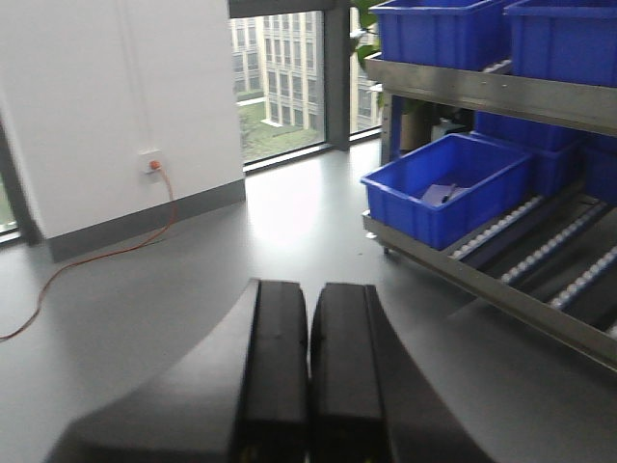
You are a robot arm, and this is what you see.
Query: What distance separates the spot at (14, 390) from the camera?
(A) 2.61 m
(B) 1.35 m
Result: B
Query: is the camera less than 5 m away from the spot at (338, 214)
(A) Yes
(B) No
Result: A
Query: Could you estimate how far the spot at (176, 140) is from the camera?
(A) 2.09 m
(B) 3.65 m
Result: A
